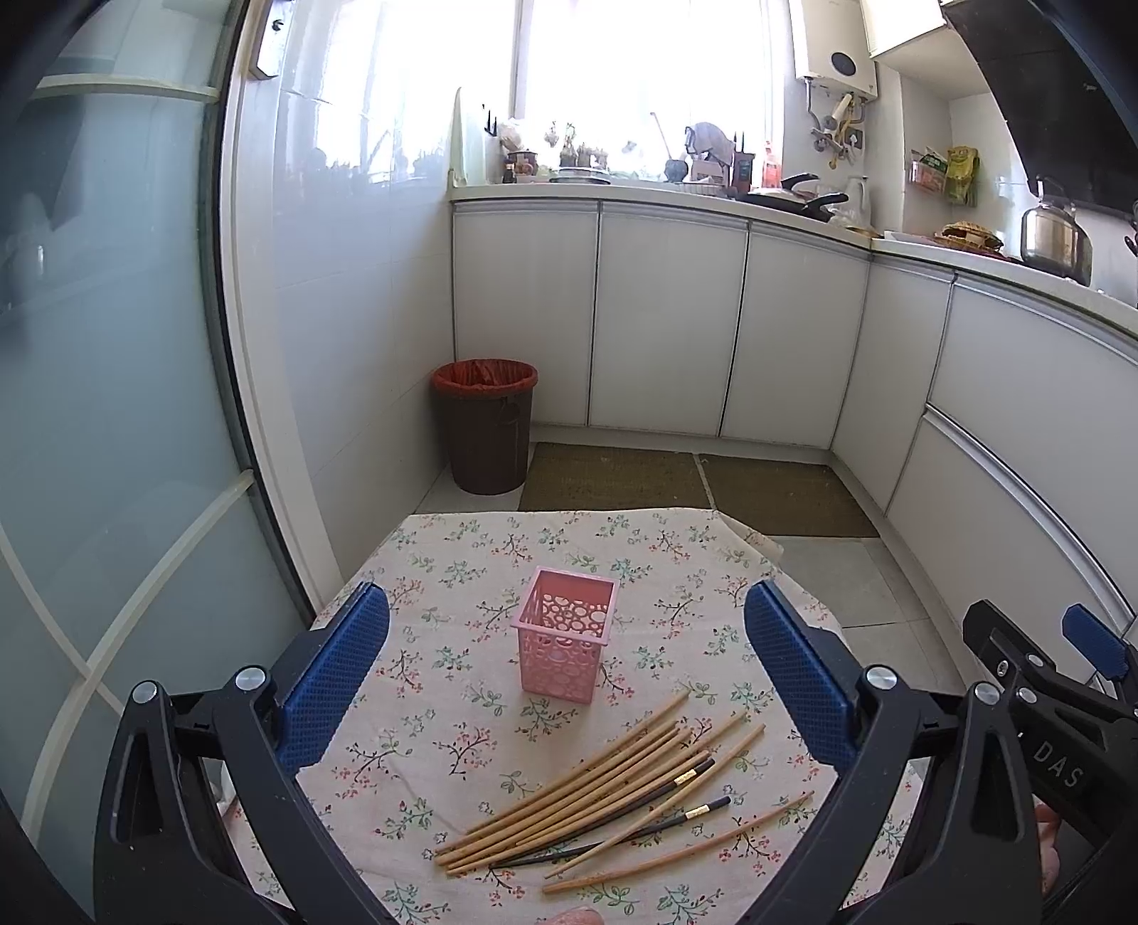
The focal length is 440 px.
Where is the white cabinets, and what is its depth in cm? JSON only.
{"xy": [670, 319], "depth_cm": 112.8}
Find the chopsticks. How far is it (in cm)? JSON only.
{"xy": [613, 798], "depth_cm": 27.8}
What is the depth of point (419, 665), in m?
0.390
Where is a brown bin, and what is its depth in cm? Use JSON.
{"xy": [486, 427], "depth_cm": 102.8}
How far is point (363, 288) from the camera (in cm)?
69.1
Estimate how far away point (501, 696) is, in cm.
36.8
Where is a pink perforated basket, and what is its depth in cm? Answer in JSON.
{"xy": [566, 632], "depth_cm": 32.2}
